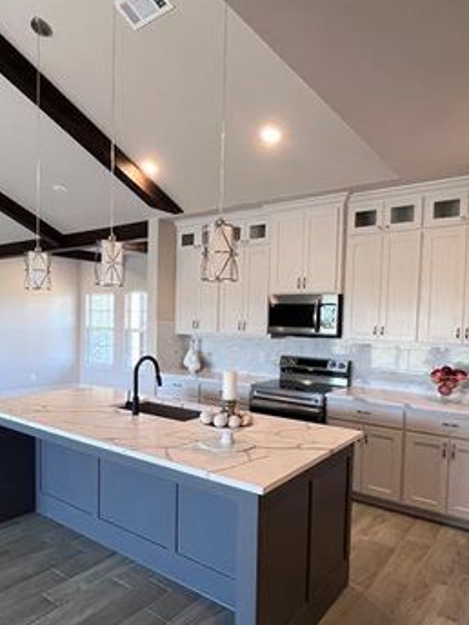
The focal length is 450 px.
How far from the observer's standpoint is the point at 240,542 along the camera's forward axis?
5.92 ft

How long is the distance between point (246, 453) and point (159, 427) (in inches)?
25.5

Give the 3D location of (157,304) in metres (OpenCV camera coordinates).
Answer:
(-0.93, -0.07, 5.40)

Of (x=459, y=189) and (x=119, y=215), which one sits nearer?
(x=459, y=189)

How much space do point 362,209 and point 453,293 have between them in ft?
3.70

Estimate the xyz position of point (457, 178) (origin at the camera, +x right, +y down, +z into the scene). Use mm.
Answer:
(1792, -1059, 3867)

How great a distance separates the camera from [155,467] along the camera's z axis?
2058 millimetres

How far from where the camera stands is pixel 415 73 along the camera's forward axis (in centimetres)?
230

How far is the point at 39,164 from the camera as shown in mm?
4948

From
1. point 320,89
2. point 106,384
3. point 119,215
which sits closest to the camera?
point 320,89

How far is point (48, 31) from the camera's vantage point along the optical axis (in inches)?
131

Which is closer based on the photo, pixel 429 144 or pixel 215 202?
pixel 429 144

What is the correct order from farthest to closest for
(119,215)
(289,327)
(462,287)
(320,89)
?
1. (119,215)
2. (289,327)
3. (462,287)
4. (320,89)

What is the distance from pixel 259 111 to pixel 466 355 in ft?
8.79

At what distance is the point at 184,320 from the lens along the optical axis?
5.47 m

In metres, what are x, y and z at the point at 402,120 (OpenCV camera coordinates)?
(0.98, -1.11, 2.82)

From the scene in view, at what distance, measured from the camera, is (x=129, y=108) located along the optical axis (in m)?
3.87

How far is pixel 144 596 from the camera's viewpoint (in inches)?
94.3

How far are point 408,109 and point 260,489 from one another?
7.32 feet

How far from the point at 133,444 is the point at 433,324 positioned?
282 cm

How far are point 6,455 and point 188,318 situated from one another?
266 centimetres

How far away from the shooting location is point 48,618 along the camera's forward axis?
2.18m

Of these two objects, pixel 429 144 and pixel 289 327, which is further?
pixel 289 327
